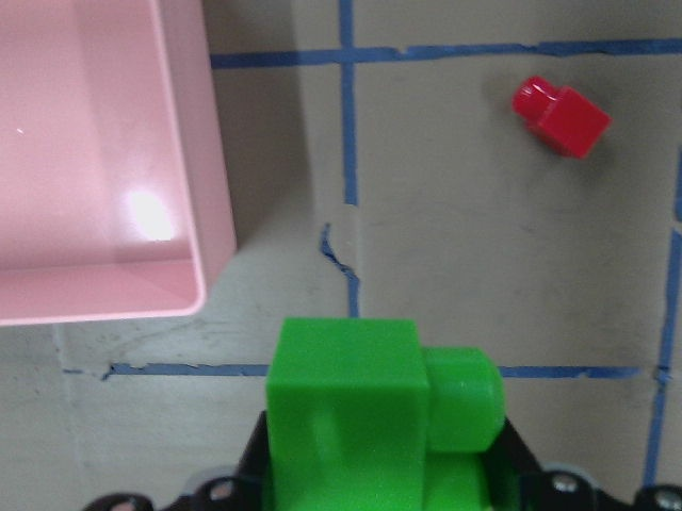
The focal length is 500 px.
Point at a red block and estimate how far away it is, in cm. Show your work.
Position in the image: (559, 116)
Edges: (520, 86), (595, 142)
Span in pixels = √((595 − 520)² + (142 − 86)²) = 94 px
Physical span ≈ 6.1 cm
Distance = focal length × physical span ÷ span in pixels = 500 × 6.1 ÷ 94 = 32.4 cm
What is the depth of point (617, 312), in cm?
37.1
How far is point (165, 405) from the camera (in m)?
0.412
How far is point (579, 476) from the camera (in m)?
0.111
